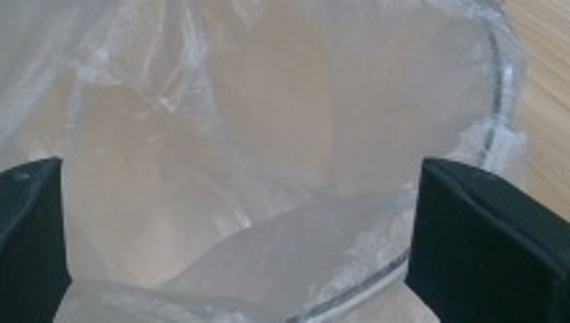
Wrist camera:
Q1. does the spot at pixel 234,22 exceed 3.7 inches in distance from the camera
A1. Yes

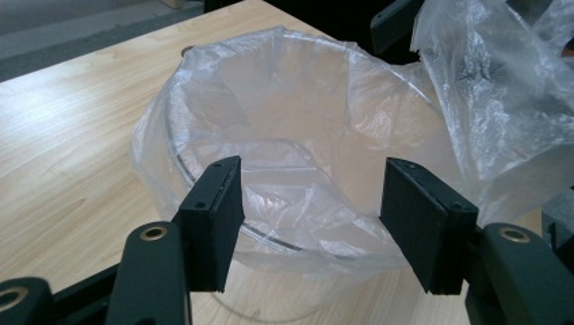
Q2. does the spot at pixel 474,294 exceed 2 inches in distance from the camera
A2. Yes

